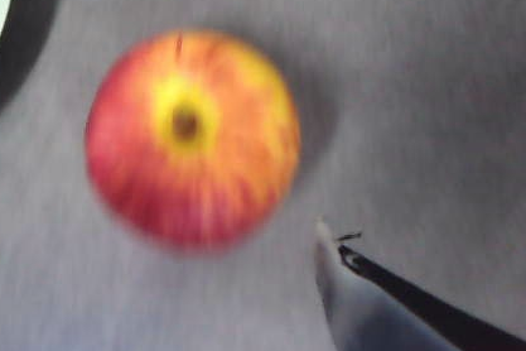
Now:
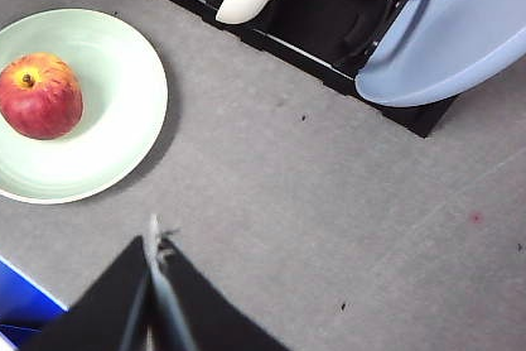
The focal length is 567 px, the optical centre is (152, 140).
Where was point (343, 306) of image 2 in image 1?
hidden
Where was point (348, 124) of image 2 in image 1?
out of view
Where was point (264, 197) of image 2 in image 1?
hidden
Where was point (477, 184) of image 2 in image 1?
out of view
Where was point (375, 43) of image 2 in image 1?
out of view
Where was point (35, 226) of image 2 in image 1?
out of view
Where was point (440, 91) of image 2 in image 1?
out of view
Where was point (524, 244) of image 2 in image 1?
out of view
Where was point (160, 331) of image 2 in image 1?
on the gripper
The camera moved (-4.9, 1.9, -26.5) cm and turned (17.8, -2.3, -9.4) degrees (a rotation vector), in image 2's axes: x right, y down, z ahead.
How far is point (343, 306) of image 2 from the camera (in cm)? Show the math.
Same point in image 1: hidden, so can't triangulate
Depth by eye ≈ 44.7 cm
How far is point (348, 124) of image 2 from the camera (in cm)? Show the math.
Same point in image 1: out of view, so can't triangulate
Depth by eye ≈ 50.8 cm
